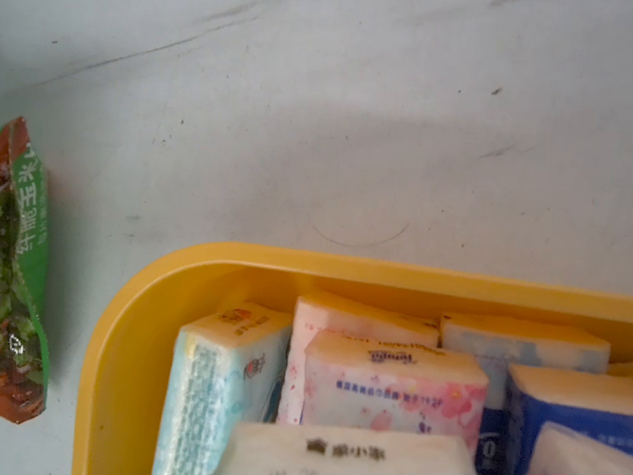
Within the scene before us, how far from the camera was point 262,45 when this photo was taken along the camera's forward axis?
0.18 metres

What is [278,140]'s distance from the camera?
0.587ft

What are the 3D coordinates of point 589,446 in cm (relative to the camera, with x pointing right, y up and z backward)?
(6.2, -4.4, -8.7)

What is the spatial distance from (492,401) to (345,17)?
0.478 ft

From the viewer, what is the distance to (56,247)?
0.21 metres

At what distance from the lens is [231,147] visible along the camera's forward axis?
0.18 meters

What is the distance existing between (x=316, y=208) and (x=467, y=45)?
0.276ft

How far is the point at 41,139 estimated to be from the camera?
0.21 meters

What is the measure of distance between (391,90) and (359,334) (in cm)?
9.3

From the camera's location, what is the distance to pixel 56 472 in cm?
20.9

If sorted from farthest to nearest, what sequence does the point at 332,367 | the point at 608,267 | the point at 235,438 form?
the point at 608,267 → the point at 332,367 → the point at 235,438

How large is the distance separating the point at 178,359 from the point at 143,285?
26 millimetres

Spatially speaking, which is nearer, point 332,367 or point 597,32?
point 332,367

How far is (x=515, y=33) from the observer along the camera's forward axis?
0.514ft

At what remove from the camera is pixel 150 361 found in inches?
5.60

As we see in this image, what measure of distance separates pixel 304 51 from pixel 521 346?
0.14 m

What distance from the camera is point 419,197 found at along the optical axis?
0.541 ft

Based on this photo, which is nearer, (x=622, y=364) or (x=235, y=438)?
(x=235, y=438)

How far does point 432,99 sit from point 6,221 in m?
0.17

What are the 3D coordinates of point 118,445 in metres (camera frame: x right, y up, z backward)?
(-0.065, -0.064, -0.137)

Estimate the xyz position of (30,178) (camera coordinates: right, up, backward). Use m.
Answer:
(-0.110, 0.021, -0.169)

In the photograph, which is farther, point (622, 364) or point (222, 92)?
point (222, 92)

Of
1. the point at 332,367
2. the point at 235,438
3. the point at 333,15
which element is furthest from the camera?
the point at 333,15
